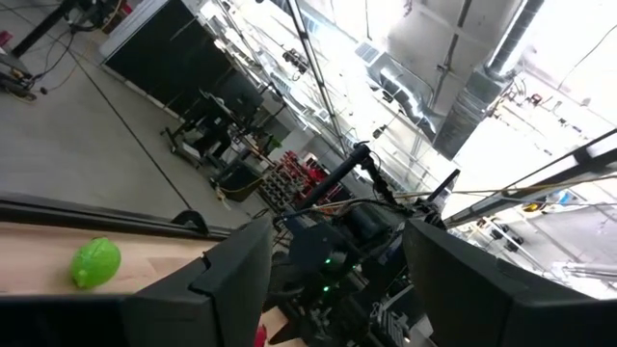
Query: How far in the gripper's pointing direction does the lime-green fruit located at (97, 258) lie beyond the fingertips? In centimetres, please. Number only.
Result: 24.1
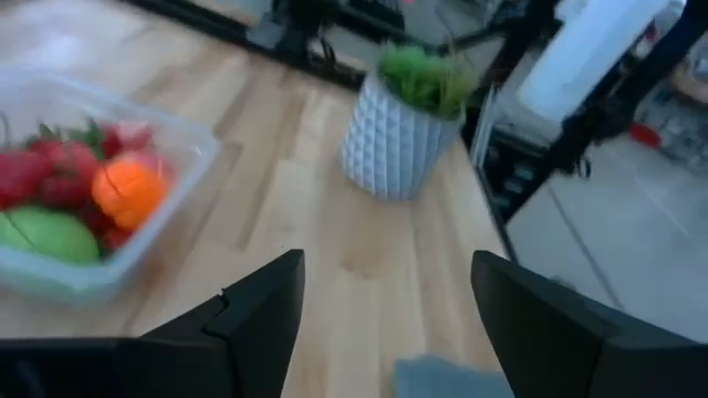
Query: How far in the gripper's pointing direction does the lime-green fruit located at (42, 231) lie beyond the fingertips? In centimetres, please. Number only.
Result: 9.3
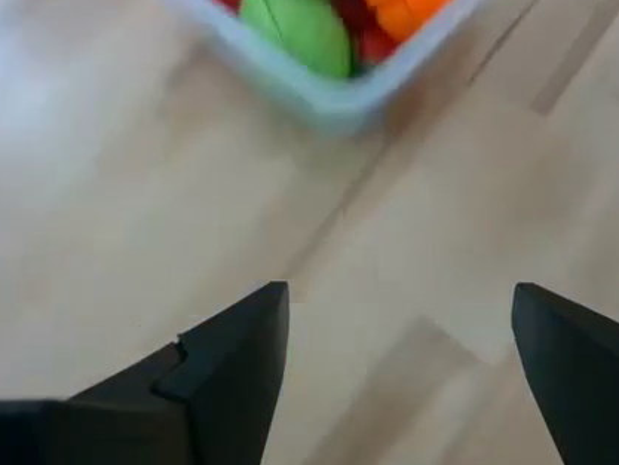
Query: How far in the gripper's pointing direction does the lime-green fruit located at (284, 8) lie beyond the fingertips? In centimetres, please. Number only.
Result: 13.3
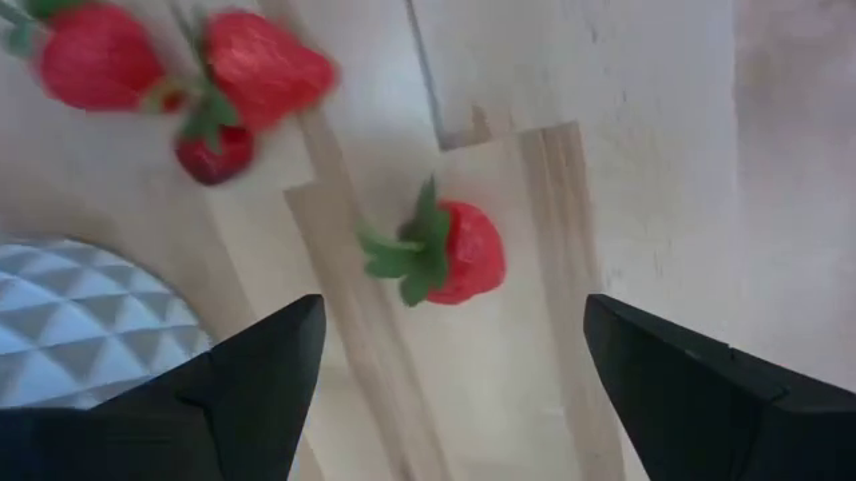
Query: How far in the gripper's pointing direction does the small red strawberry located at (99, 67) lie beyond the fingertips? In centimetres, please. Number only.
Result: 3.6
